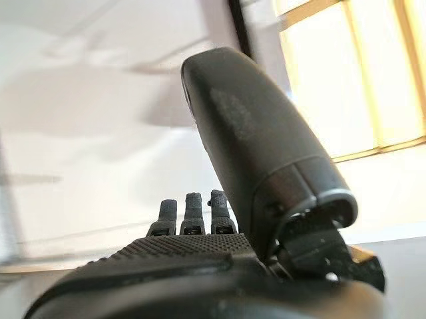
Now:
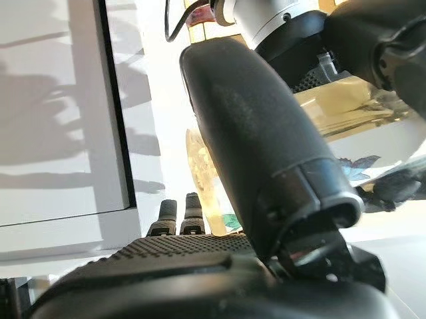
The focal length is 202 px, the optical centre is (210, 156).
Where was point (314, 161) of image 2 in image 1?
on the gripper
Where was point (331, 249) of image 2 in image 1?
on the gripper
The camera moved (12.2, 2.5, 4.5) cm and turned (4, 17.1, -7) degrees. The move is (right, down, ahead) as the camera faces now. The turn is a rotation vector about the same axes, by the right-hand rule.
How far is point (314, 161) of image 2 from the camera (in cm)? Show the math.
Same point in image 1: it moves with the camera, so can't triangulate
Depth ≈ 5.0 cm
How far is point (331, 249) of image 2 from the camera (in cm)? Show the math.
Same point in image 1: it moves with the camera, so can't triangulate
Depth ≈ 5.2 cm
